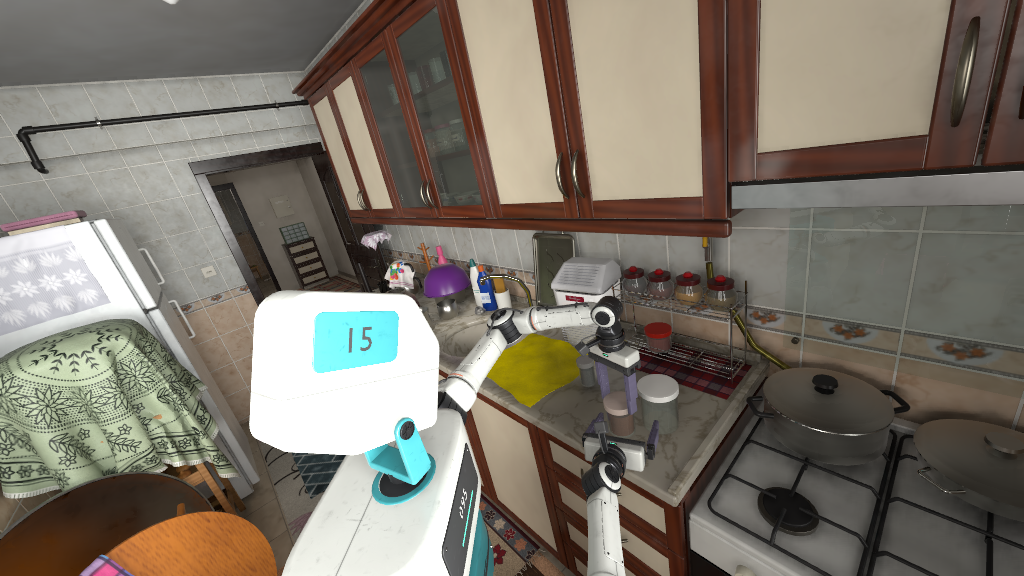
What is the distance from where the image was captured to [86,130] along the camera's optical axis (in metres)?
2.408

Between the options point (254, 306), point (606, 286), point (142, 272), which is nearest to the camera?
point (606, 286)

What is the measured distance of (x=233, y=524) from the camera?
1.648 m

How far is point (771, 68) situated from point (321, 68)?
210.1 centimetres

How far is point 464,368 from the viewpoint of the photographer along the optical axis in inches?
36.31

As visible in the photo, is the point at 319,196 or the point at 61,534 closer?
the point at 61,534

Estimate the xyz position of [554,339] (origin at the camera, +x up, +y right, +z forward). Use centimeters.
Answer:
(-22.1, 18.3, 162.8)

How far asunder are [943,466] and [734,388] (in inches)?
16.70

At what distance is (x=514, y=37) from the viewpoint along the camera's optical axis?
3.460 ft

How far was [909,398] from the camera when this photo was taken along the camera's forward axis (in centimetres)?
98.5

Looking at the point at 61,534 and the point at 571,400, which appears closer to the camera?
the point at 571,400

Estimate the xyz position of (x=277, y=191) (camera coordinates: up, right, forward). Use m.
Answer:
(1.752, -4.256, 6.882)

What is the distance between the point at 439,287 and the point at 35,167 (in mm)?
2511

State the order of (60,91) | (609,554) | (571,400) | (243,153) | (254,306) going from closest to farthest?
(609,554)
(571,400)
(60,91)
(243,153)
(254,306)

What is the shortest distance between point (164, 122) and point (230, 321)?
1.501m

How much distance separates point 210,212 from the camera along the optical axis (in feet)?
9.571

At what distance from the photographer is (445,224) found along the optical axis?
5.638ft

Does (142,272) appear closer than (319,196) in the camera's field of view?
Yes

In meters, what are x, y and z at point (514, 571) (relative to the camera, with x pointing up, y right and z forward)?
(-1.249, 0.011, 1.670)

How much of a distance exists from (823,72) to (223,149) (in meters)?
3.636

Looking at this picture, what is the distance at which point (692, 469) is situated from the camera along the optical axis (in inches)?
35.66

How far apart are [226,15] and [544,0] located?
195.6 cm

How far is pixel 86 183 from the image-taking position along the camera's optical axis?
8.155ft
